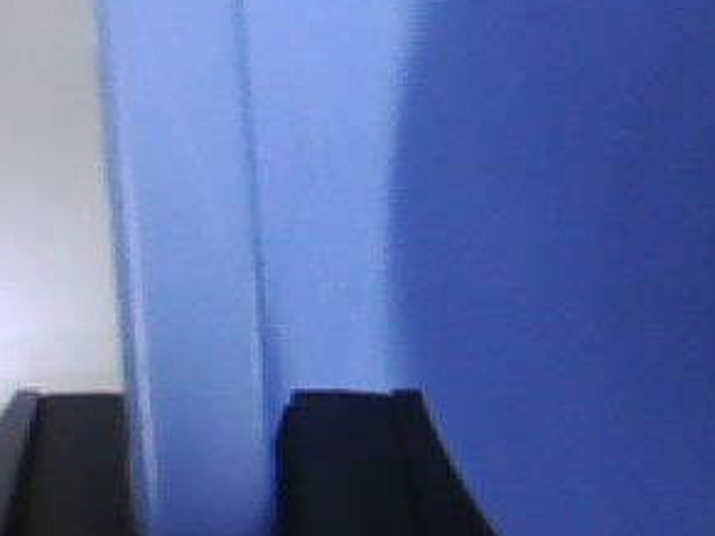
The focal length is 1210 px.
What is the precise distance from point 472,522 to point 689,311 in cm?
9.6

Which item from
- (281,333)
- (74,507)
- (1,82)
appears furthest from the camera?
(1,82)

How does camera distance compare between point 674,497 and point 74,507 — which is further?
point 674,497

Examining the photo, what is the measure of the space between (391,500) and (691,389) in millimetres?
96

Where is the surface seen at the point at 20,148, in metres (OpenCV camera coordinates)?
(-0.318, -0.112, 1.121)

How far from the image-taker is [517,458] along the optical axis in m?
0.18

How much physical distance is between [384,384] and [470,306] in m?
0.02

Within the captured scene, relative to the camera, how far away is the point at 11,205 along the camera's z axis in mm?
1118

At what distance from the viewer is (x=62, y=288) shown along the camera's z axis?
3.778ft

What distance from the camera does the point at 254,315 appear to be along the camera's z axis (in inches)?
3.98

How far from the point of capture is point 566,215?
176mm

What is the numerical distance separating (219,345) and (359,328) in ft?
0.23

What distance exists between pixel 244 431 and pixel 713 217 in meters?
0.11

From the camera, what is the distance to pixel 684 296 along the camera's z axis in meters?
0.18

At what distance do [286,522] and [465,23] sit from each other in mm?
94

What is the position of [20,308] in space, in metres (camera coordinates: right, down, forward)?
(-0.318, 0.040, 1.131)

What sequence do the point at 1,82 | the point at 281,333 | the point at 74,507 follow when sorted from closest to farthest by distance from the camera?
the point at 74,507 → the point at 281,333 → the point at 1,82

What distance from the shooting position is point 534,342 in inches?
6.94

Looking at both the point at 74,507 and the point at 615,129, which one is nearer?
the point at 74,507

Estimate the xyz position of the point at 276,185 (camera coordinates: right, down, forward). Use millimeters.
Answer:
(-11, -11, 160)

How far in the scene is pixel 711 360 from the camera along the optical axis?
0.593 feet

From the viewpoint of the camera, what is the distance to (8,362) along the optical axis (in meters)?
1.13

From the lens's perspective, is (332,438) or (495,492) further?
(495,492)
